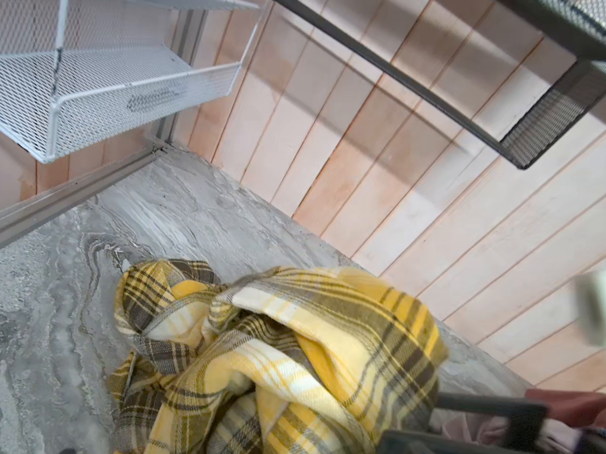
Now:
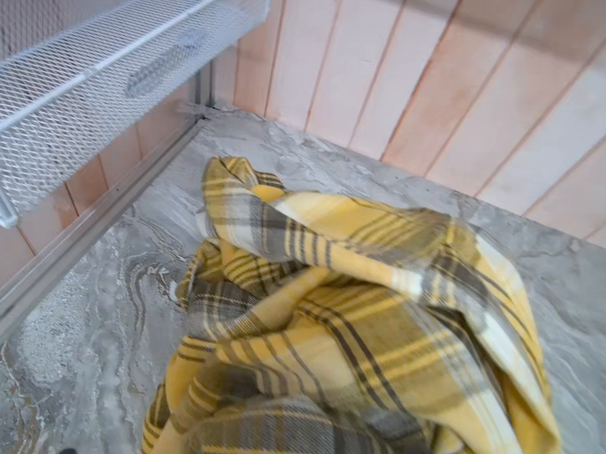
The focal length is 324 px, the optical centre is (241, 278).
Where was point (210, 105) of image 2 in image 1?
[168, 142]
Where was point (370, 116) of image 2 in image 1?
[288, 185]
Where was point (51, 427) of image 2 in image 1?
[4, 346]
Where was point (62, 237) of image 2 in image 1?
[17, 207]
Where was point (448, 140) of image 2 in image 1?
[336, 215]
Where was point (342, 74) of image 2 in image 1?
[272, 150]
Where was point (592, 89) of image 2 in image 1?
[414, 203]
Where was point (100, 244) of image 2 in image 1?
[64, 217]
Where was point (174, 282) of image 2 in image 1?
[127, 260]
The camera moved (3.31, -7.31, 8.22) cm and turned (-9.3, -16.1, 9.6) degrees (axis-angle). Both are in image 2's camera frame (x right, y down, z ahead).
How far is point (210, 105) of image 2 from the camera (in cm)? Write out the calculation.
Match in image 1: (168, 142)
Lens distortion: small, but non-square pixels can throw off triangulation
Depth by eye ≈ 52.0 cm
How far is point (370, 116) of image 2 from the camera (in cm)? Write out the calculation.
Match in image 1: (288, 185)
Lens distortion: small, but non-square pixels can throw off triangulation
Depth by eye ≈ 44.4 cm
